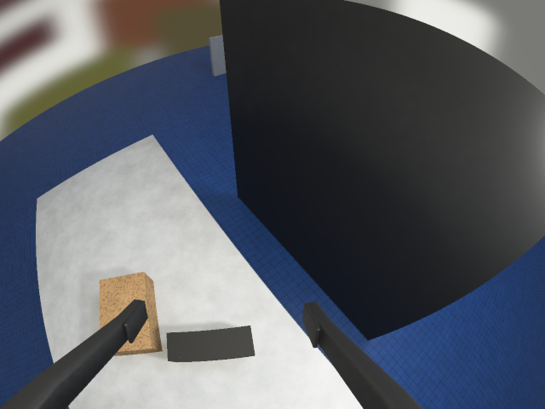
[request] Determine the left-right offset of the block located at (210, 344) from the fingertips. In metres, please. Reply in plain English.
[reply] Measured left/right from the fingertips, the block located at (210, 344) sits 0.040 m to the left.
[request] Determine the left-right offset of the box located at (119, 298) from the fingertips. In metres, please. Reply in plain English.
[reply] Measured left/right from the fingertips, the box located at (119, 298) sits 0.226 m to the left.
[request] Determine the left-right offset of the spot at (183, 251) from the fingertips. In metres, please. Reply in plain English.
[reply] Measured left/right from the fingertips, the spot at (183, 251) sits 0.120 m to the left.
[request] Determine the left-right offset of the spot at (341, 392) from the fingertips. In metres, please. Reply in plain English.
[reply] Measured left/right from the fingertips, the spot at (341, 392) sits 0.194 m to the right.
